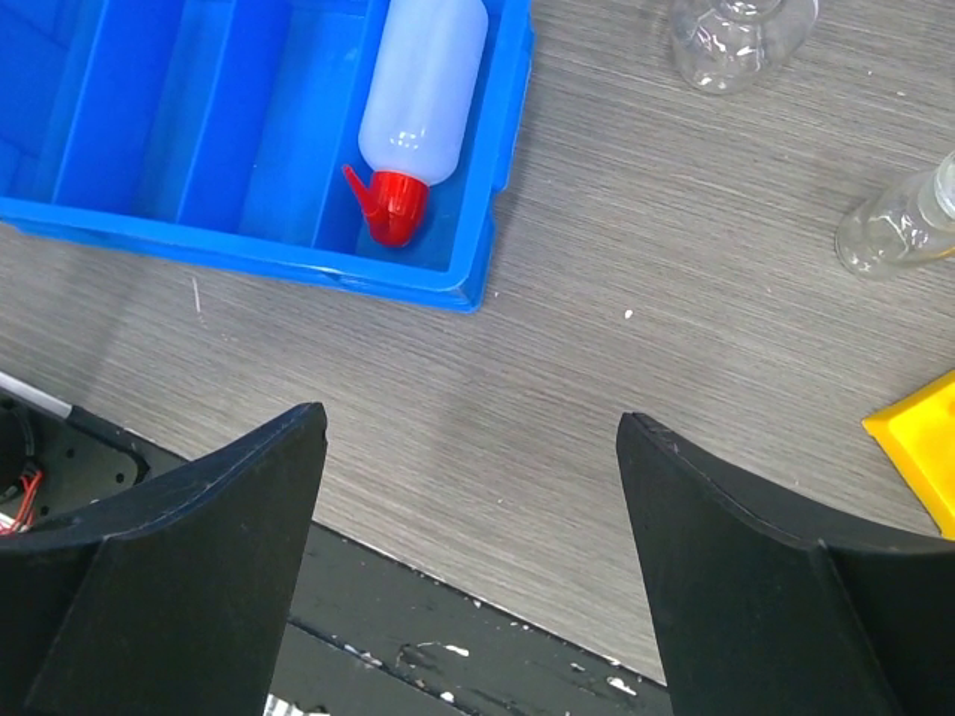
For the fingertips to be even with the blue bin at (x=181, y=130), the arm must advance 29.0 centimeters.
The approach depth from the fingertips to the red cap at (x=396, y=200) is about 19.2 centimeters.
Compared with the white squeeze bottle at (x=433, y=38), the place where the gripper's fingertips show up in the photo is lower.
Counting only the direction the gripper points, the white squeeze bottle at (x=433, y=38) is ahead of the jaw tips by 25.8 centimeters.
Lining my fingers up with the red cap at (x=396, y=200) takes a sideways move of 4.4 centimeters left.
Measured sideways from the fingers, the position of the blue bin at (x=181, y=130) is 20.3 centimeters left.
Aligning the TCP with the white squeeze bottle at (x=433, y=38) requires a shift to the left.
